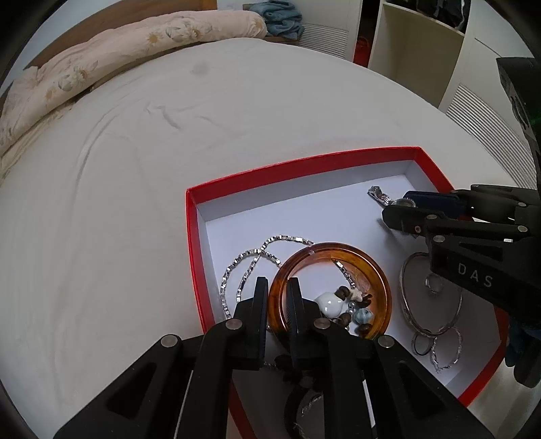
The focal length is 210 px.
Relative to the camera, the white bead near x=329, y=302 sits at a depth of 11.4 centimeters.
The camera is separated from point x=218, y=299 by 11.8 centimeters.
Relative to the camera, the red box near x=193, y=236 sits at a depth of 11.1 centimeters.
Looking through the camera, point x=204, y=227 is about 14.2 centimeters away.
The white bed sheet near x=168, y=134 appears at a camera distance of 22.1 centimeters.
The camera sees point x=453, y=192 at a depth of 12.5 centimeters.
